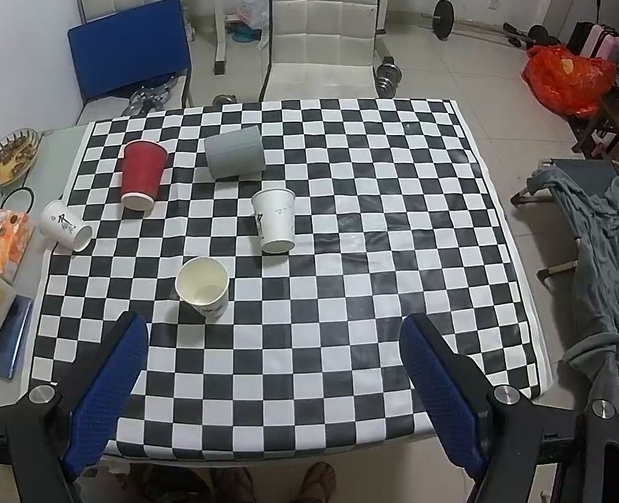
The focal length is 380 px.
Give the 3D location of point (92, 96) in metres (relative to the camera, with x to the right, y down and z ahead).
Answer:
(-0.868, -0.616, 1.231)

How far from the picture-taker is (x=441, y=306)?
2.057 feet

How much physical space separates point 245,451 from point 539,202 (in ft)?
6.212

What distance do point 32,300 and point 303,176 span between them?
593 mm

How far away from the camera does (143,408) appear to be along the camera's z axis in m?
0.508

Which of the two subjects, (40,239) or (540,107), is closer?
(40,239)

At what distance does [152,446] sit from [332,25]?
1.446m

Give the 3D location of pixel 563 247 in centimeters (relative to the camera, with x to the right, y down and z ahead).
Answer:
(132.0, 1.1, 161.2)

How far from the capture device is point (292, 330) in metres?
0.591

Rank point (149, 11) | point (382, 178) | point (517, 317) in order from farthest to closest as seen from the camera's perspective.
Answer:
point (149, 11)
point (382, 178)
point (517, 317)

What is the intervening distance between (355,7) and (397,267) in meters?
1.086

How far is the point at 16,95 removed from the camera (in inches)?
30.87

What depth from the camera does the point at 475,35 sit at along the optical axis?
8.274 feet

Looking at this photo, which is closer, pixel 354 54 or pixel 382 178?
pixel 382 178

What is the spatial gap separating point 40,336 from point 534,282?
1.816 m

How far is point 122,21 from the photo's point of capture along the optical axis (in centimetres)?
109.9

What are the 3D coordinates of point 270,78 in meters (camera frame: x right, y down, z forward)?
(-0.141, -0.668, 1.338)

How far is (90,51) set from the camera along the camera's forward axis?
1117 millimetres

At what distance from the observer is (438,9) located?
2.276 meters

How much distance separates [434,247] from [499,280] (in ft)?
0.488

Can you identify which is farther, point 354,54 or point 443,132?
point 354,54

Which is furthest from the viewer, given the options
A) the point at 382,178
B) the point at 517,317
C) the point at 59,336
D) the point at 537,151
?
the point at 537,151

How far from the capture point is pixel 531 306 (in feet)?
2.086
